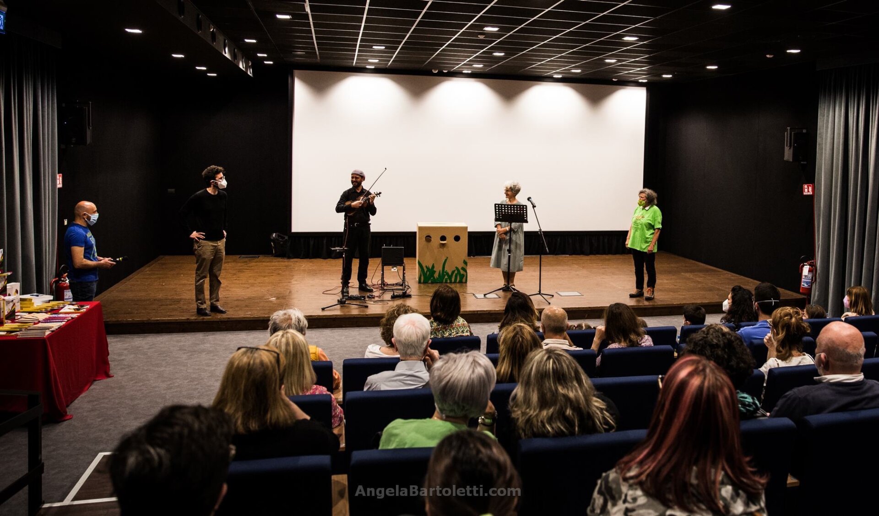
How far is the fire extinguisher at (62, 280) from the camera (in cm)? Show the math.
Edge pixels: (63, 264), (69, 301)
True size ≈ 32.1 cm
Size in pixels = √((69 − 63)² + (301 − 264)²) = 37 px
Focal length ≈ 690 px
Distance = focal length × true size ÷ size in pixels = 690 × 32.1 ÷ 37 = 598.6 cm
